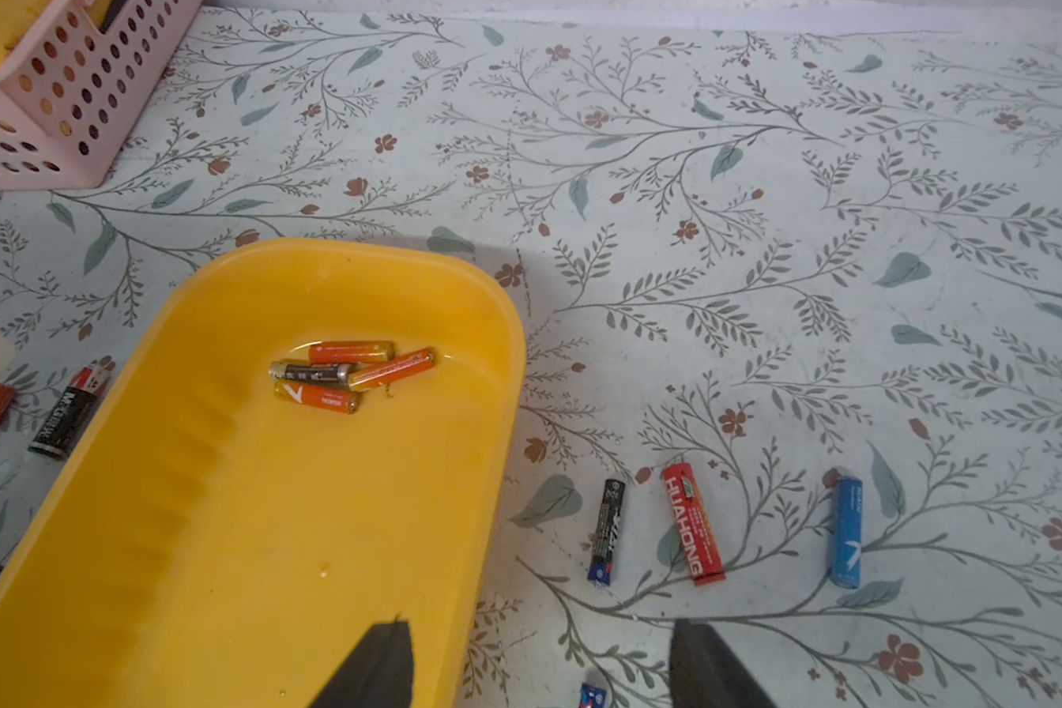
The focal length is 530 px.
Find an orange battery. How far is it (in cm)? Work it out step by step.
Position in the image: (310, 395)
Edge pixels: (273, 387), (358, 404)
Span in pixels = sqrt((358 - 273)**2 + (404 - 387)**2) = 87 px
Physical span ~ 4.6 cm
Depth = focal length * physical span / span in pixels = 530 * 4.6 / 87 = 28.0 cm
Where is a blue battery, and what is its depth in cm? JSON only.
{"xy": [848, 491], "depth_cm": 23.1}
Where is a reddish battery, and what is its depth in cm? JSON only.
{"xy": [706, 566], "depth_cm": 21.9}
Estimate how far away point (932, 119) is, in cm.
34.2
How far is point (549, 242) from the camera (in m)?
0.319
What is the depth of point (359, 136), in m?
0.376
